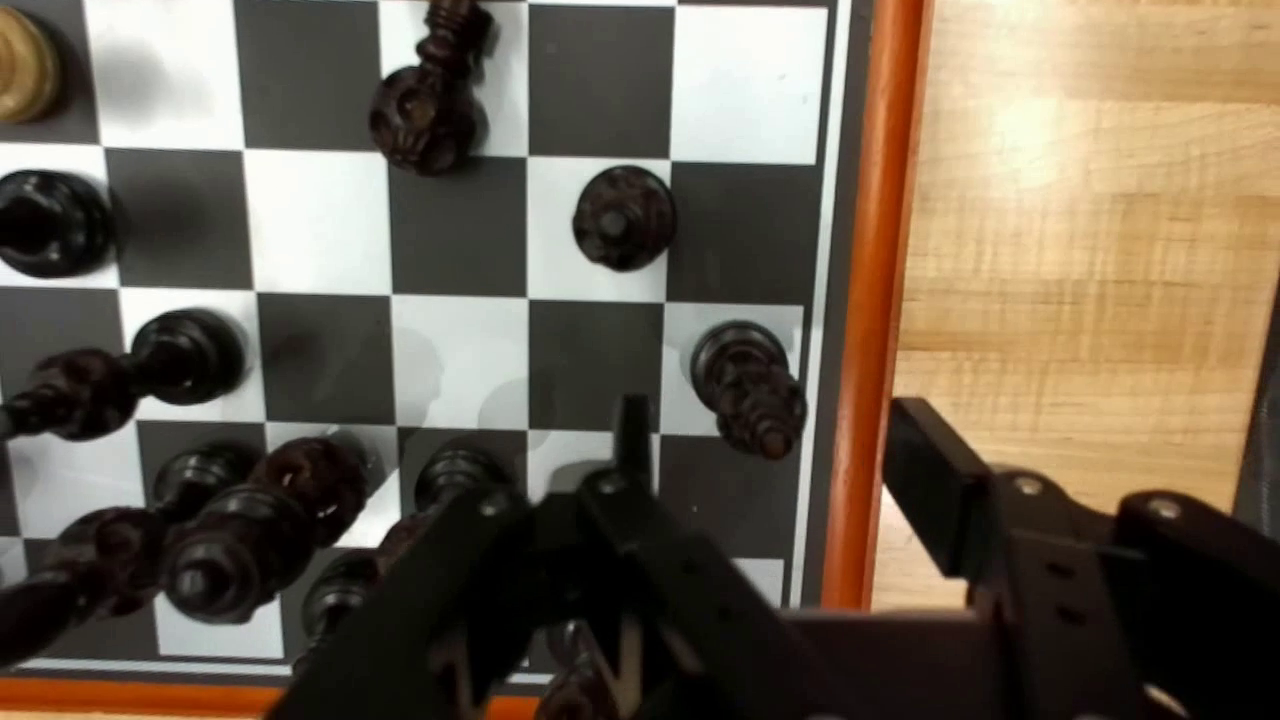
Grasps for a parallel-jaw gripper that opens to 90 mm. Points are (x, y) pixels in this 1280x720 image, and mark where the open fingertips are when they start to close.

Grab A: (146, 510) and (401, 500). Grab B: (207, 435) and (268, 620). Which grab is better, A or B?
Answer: B

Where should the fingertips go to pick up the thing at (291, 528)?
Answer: [[193, 405], [352, 632]]

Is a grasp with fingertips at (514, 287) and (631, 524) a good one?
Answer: No

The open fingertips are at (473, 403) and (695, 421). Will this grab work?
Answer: No

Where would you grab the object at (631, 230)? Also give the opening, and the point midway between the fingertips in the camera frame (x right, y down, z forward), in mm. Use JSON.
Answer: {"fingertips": [[586, 127], [644, 314]], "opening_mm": 44, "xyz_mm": [-6, -32, 170]}

